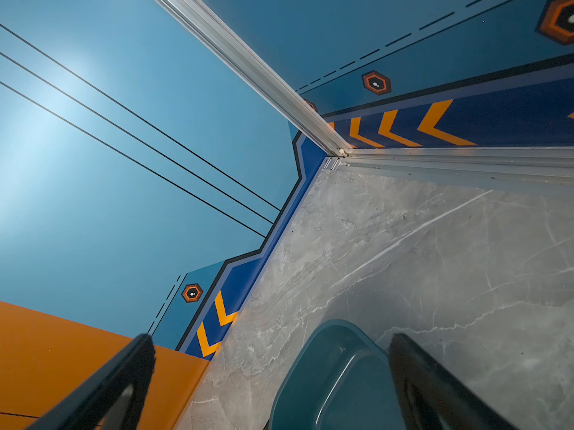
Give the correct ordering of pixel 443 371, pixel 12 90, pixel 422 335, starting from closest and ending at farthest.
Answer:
1. pixel 443 371
2. pixel 422 335
3. pixel 12 90

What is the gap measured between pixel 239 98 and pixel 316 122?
179mm

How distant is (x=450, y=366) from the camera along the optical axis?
23.9 centimetres

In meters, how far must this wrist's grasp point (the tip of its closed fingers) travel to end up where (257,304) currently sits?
0.453

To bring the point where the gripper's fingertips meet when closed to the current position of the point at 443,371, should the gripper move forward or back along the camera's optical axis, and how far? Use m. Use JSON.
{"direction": "back", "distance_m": 0.020}

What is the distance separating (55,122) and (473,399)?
0.577 m

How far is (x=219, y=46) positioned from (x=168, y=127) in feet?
0.566

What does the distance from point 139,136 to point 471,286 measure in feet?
1.769

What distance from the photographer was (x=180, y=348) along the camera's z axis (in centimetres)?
56.6

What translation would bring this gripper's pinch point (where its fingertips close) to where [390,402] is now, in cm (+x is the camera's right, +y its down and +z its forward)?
(11.1, 13.0, 16.4)

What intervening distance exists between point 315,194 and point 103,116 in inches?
17.04

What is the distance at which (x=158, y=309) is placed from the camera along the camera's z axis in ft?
1.719

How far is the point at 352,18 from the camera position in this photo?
28.4cm

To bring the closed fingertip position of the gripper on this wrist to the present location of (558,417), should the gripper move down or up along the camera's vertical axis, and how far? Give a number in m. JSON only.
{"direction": "down", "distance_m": 0.082}

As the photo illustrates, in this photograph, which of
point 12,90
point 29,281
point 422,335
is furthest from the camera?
point 29,281

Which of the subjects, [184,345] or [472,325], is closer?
[472,325]

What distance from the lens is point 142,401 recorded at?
0.086 metres

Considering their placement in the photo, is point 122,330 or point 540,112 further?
point 122,330

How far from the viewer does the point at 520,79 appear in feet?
0.818

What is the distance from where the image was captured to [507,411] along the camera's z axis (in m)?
0.202

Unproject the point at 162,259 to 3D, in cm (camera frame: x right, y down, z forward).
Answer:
(-26.9, 8.9, 50.5)

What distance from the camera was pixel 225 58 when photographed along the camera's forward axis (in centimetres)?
46.4

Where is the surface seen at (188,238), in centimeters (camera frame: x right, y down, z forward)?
(-22.0, 4.8, 52.0)

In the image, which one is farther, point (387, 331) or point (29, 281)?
point (29, 281)

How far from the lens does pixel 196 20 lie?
41.6cm

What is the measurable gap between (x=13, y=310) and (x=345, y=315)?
0.581m

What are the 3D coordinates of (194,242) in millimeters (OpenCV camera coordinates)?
(-207, 57, 528)
